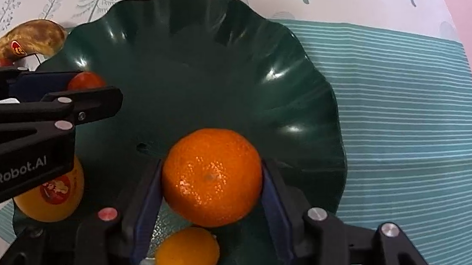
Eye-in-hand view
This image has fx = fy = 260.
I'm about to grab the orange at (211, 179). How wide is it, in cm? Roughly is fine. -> About 4 centimeters, judging by the image.
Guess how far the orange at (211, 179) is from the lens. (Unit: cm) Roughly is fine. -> That's 10 centimeters.
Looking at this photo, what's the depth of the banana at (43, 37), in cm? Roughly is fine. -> Its depth is about 20 centimeters.
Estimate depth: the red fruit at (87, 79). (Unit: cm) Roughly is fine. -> Looks like 16 centimeters.
